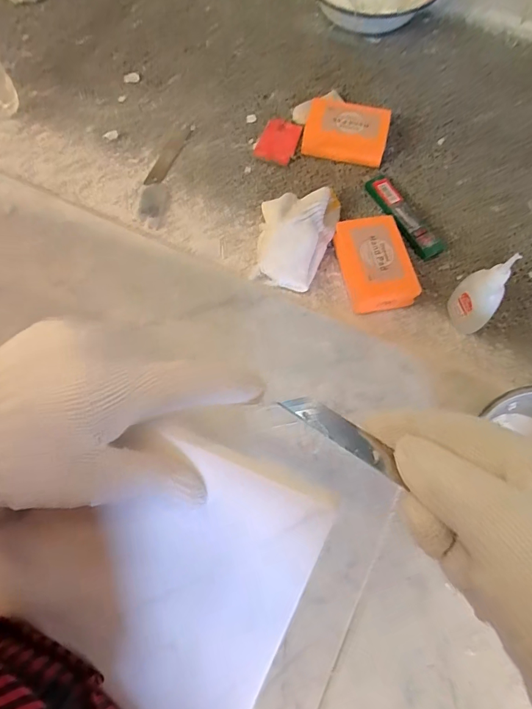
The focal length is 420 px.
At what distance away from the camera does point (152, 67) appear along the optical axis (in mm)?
549

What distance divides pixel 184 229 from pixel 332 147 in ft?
0.642

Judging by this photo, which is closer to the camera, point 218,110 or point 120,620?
point 120,620

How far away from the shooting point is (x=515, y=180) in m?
0.482

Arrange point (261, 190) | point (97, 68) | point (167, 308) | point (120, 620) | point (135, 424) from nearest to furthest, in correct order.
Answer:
point (135, 424), point (120, 620), point (167, 308), point (261, 190), point (97, 68)

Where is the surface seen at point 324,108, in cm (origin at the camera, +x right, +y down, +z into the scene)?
(6.6, -28.0, 47.9)

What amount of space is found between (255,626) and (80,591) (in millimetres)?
130

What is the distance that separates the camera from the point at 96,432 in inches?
7.45

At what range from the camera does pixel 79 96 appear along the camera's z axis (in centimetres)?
54.3

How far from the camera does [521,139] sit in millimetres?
501

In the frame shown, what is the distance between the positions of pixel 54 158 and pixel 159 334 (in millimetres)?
276

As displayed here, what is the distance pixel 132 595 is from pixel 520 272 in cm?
45.7

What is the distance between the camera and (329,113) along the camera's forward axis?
1.559 ft

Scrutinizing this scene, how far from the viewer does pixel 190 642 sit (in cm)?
27.1

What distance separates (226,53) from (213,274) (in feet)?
1.154

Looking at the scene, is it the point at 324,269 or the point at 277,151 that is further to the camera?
the point at 277,151

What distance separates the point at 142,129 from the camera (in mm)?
514

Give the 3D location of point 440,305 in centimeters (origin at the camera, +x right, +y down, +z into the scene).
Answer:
(17.5, -4.9, 42.1)

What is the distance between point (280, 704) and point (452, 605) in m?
0.142

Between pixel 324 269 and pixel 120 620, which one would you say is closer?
pixel 120 620

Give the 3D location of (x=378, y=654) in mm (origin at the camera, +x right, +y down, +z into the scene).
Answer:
(81, 217, 303)

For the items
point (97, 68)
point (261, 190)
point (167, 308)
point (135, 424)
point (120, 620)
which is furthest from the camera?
point (97, 68)

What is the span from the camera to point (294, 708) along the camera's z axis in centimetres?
29.1
